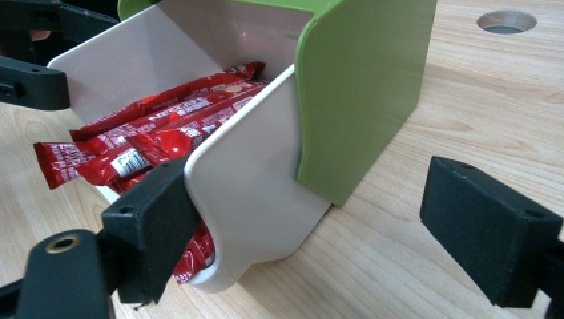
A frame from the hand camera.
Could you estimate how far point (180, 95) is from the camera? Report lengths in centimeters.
I'd say 19.1 cm.
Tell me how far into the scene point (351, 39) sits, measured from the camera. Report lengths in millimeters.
Roughly 119 mm from the viewpoint.
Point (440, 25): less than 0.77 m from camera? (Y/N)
Y
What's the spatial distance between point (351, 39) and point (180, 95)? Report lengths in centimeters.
The distance is about 12.0 cm.
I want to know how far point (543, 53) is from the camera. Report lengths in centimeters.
Approximately 25.2 cm.
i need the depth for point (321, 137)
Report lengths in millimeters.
It's about 132 mm away.
